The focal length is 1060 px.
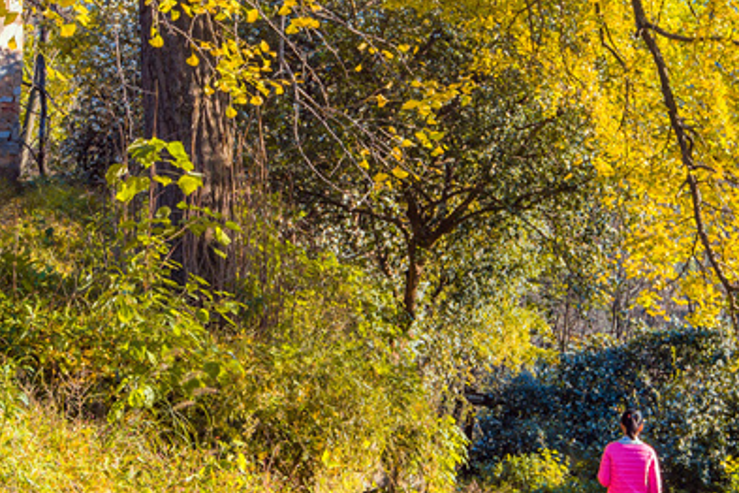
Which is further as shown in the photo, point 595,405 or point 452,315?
point 595,405

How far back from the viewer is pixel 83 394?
617 cm

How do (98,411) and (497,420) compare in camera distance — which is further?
(497,420)

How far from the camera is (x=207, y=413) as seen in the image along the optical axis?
6602mm

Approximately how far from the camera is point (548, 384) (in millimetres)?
19109

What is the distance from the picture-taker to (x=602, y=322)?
50266mm

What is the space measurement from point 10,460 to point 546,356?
678 inches

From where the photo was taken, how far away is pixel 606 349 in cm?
1929

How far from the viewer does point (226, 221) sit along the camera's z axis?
7.30 meters

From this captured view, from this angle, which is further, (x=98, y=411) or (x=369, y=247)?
(x=369, y=247)

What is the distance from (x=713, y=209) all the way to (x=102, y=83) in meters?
8.64

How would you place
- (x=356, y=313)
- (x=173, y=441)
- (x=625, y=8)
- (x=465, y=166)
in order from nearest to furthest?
(x=173, y=441) < (x=356, y=313) < (x=625, y=8) < (x=465, y=166)

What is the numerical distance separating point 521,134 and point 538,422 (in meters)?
7.05

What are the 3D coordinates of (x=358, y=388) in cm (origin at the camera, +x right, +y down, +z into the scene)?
(-8, 97, 724)

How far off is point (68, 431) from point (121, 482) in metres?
0.45

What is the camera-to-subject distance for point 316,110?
8045 mm

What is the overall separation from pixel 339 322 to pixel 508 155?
19.0 feet

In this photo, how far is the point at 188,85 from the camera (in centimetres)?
801

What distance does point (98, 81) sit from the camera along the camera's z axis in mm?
14774

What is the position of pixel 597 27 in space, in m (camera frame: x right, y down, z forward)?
(2.16, -2.09, 10.45)

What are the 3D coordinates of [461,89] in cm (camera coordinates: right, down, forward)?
(97, -167, 1149)

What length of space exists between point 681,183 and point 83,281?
18.2ft

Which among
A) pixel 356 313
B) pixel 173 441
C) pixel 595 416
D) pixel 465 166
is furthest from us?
pixel 595 416
